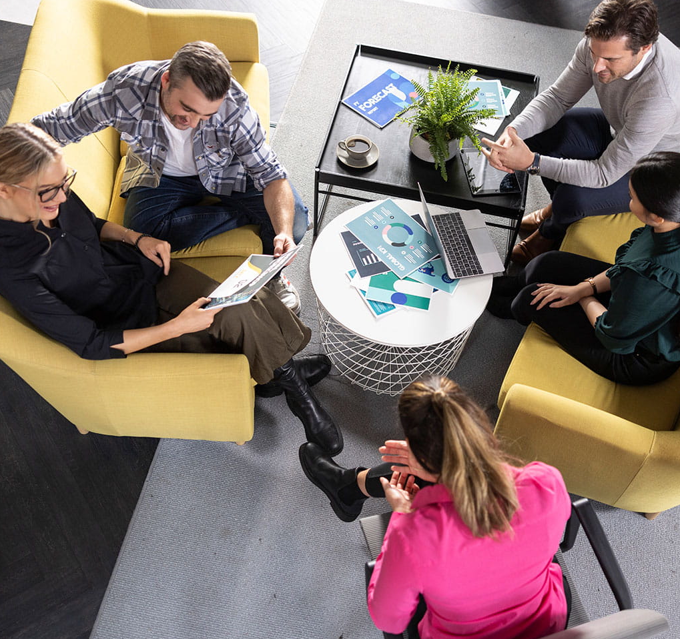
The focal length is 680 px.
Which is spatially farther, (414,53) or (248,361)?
(414,53)

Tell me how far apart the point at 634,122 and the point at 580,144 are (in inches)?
19.6

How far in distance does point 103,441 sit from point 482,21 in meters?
3.21

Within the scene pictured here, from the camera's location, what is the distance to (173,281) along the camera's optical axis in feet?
7.60

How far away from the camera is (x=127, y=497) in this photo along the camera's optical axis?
7.95ft

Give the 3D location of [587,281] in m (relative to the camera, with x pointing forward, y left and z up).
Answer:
(2.37, -0.87, 0.13)

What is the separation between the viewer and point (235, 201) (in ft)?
8.66

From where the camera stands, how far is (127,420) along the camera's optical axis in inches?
87.5

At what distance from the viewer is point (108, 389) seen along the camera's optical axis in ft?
6.74

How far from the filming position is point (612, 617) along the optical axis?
1.40m

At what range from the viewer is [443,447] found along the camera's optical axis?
53.8 inches

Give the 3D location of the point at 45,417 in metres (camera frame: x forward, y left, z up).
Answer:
(2.59, 1.11, -0.37)

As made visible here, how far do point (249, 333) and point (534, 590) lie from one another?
3.80ft

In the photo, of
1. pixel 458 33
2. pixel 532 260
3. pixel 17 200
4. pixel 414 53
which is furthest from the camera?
pixel 458 33

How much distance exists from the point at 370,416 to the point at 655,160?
52.4 inches

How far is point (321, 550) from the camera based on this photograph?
2.32 m

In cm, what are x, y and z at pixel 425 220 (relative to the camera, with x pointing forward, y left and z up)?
(260, -33, 38)

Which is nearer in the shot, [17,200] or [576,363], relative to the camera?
[17,200]

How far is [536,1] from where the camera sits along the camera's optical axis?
418 centimetres

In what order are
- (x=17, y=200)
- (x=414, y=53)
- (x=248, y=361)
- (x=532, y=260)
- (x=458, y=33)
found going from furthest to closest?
(x=458, y=33)
(x=414, y=53)
(x=532, y=260)
(x=248, y=361)
(x=17, y=200)

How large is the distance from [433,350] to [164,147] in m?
1.22

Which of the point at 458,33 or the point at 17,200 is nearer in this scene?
the point at 17,200

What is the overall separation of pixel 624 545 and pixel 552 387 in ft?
2.06
